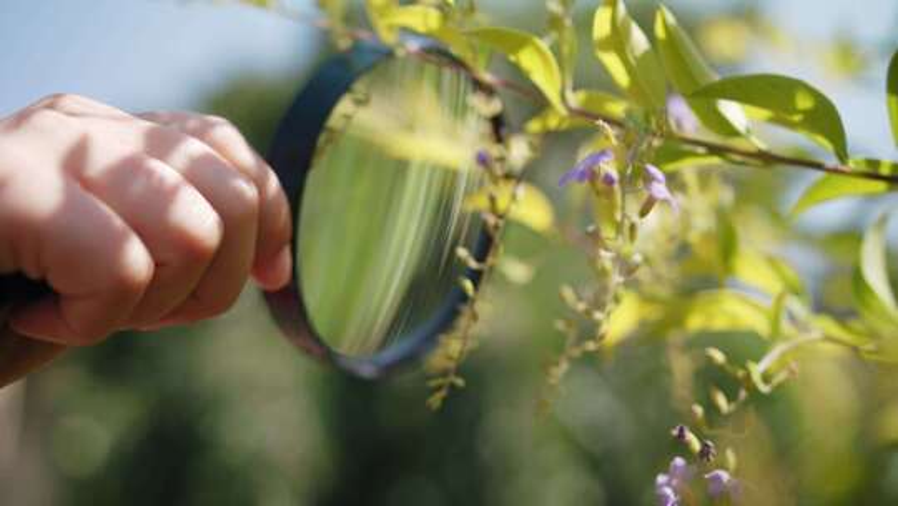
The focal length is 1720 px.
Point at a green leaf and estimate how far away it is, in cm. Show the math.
Pixel: (785, 107)
Edge pixels: (714, 82), (843, 130)
Apparent span = √((843 - 714)² + (130 - 82)²) = 138 px
Actual span ≈ 3.6 cm
Distance = focal length · actual span / apparent span = 1720 · 3.6 / 138 = 44.9 cm
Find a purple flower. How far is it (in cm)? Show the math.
Pixel: (586, 168)
Edge pixels: (559, 185), (611, 152)
Apparent span = √((611 - 559)² + (185 - 152)²) = 62 px
Actual span ≈ 1.5 cm
Distance = focal length · actual span / apparent span = 1720 · 1.5 / 62 = 41.6 cm
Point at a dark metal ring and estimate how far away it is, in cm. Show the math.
Pixel: (295, 180)
Edge pixels: (345, 54), (365, 377)
Apparent span = √((365 - 345)² + (377 - 54)²) = 324 px
Actual span ≈ 9.5 cm
Distance = focal length · actual span / apparent span = 1720 · 9.5 / 324 = 50.4 cm
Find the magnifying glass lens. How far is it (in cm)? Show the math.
Pixel: (391, 203)
Edge pixels: (351, 353), (424, 60)
Apparent span = √((424 - 351)² + (353 - 60)²) = 302 px
Actual span ≈ 10.5 cm
Distance = focal length · actual span / apparent span = 1720 · 10.5 / 302 = 59.8 cm
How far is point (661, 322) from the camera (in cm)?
56.4
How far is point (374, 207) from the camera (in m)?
0.61
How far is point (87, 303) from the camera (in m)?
0.41
